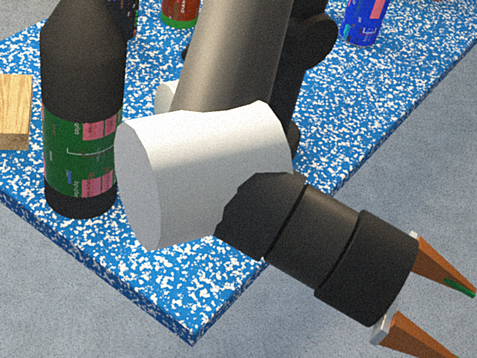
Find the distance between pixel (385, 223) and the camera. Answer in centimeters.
51.0
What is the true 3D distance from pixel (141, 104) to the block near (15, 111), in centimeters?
18.1
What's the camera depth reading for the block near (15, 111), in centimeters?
91.9
